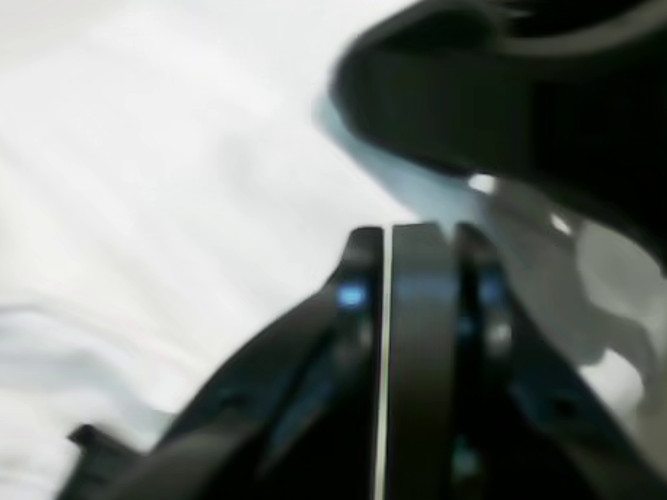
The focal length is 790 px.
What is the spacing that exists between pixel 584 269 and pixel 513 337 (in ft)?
0.643

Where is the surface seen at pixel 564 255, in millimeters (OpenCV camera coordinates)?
(82, 2, 274)

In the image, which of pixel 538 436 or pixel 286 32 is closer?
pixel 538 436

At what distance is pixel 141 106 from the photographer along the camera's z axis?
0.244 meters

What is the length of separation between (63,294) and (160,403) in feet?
0.126

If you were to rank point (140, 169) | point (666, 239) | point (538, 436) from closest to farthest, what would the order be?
point (538, 436)
point (666, 239)
point (140, 169)

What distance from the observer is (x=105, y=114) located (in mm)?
240

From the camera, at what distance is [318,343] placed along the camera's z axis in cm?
9.3

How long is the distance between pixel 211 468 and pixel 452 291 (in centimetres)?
3.9

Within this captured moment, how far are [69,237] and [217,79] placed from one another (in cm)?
6.8

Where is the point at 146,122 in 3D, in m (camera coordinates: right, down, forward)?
(-0.053, -0.036, 0.242)

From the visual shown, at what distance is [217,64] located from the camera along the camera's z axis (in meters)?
0.256

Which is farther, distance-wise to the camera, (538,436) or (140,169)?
(140,169)

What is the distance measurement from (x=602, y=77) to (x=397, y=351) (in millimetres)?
97

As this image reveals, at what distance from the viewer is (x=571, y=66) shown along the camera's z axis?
165mm

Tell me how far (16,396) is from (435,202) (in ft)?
0.449

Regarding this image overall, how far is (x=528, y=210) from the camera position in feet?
0.900

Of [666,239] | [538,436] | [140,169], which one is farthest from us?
[140,169]

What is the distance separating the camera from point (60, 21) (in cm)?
24.5

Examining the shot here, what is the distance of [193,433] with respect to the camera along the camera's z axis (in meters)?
0.081

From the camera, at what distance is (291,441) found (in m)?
0.082

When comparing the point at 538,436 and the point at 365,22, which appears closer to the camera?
the point at 538,436

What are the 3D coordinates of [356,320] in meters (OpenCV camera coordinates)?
(0.003, 0.009, 0.094)
